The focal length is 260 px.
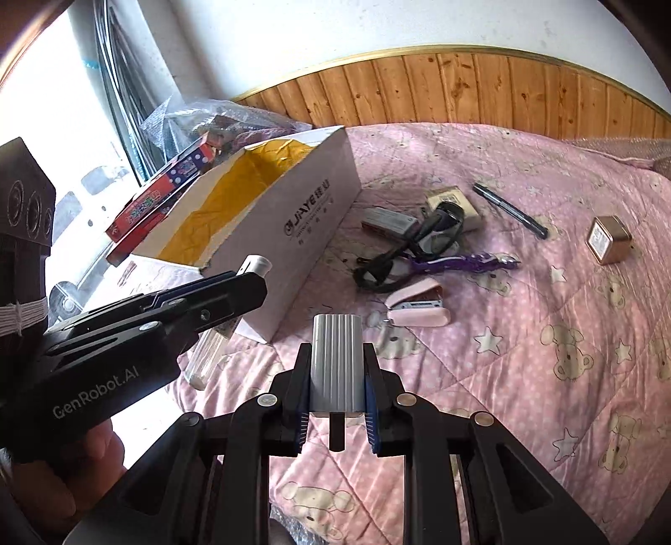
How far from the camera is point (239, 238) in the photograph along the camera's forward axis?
0.700 feet

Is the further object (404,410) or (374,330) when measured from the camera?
(374,330)

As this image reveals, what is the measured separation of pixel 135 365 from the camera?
2.09 inches

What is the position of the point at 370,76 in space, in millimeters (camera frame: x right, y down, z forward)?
(98, -582, 546)

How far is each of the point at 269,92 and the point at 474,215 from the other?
0.854 m

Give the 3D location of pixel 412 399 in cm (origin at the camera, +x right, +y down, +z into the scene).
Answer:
(2.6, 3.8, 7.8)

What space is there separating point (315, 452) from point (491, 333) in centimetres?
18.8

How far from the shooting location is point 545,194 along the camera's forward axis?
0.960 feet

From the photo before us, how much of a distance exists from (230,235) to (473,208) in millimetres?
283

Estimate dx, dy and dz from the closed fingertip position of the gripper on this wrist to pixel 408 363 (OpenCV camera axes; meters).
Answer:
(0.063, 0.033, 0.085)

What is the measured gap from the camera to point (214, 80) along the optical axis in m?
0.745

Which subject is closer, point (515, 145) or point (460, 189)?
point (460, 189)

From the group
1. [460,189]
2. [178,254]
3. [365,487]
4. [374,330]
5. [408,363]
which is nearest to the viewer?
[365,487]

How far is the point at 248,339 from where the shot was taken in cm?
28.5

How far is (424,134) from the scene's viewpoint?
0.524 m

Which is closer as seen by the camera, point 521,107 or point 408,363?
point 408,363

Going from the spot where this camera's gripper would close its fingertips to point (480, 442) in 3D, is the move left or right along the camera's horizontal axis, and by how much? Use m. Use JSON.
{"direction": "right", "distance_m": 0.040}

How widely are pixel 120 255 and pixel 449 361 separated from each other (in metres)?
0.919

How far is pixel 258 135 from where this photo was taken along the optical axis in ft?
2.605

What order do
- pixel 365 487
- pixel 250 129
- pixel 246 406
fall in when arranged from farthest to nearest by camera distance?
pixel 250 129 → pixel 365 487 → pixel 246 406

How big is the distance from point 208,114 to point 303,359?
3.411ft

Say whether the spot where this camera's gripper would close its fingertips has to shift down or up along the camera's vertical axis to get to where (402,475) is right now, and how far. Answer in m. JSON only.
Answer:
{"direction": "down", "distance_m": 0.107}

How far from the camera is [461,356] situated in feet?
0.667

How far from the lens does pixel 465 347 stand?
0.679ft

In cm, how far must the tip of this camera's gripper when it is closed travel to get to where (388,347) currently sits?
11.6

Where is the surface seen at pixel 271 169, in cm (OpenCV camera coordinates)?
(-12.6, -22.7, 46.6)

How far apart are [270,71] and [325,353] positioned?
964 millimetres
